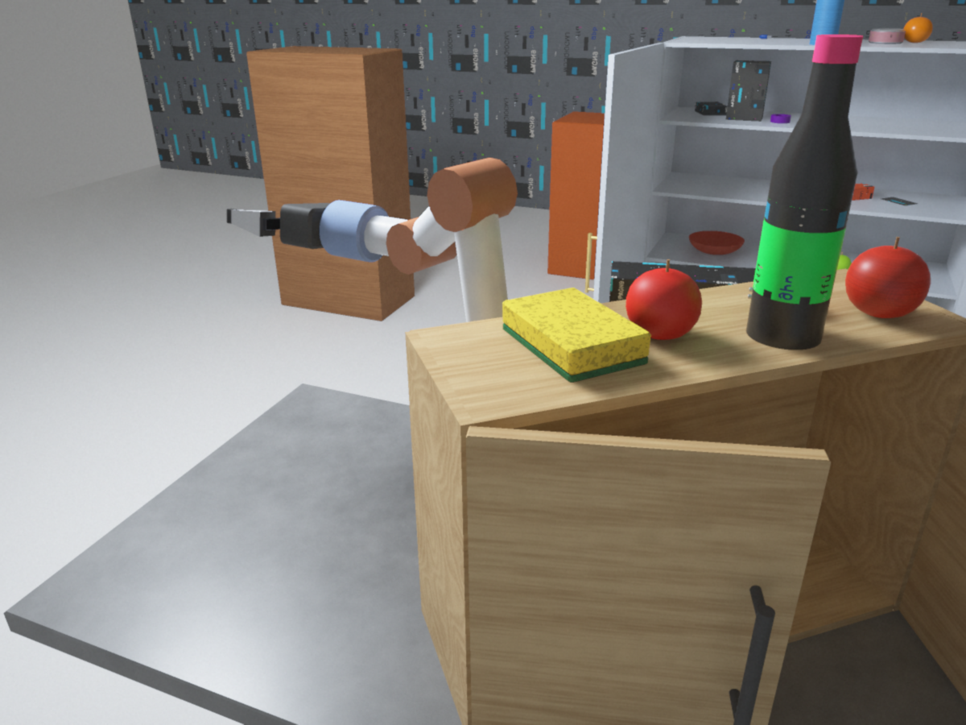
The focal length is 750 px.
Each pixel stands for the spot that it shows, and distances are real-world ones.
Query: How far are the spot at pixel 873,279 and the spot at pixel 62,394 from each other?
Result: 2562 mm.
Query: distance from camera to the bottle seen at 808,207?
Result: 555 mm.
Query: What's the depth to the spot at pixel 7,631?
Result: 1585 mm.
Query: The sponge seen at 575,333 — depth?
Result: 573 mm.
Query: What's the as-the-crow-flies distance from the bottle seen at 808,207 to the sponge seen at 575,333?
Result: 194 mm.
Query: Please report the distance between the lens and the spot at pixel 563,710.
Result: 597 mm.
